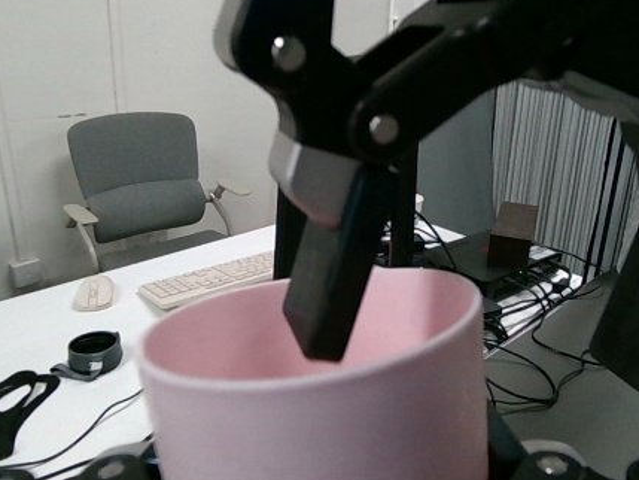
[INFO] point-to-point distance pixel [419, 78]–pixel [236, 163] (inches): 102.3
[INFO] pixel [207, 334] camera range (inches): 5.5
[INFO] closer to camera (pixel [236, 163] vs pixel [419, 78]): pixel [419, 78]
[INFO] range to pixel [133, 103] (inches): 89.6
[INFO] pixel [250, 280] to pixel [33, 395] depth separation (inches): 12.2
[INFO] pixel [207, 334] to pixel [250, 280] straight line (inches): 41.0
[INFO] pixel [33, 395] → pixel [26, 370] length (inches): 2.7
[INFO] lens-to-pixel [26, 370] distance (inches): 36.1
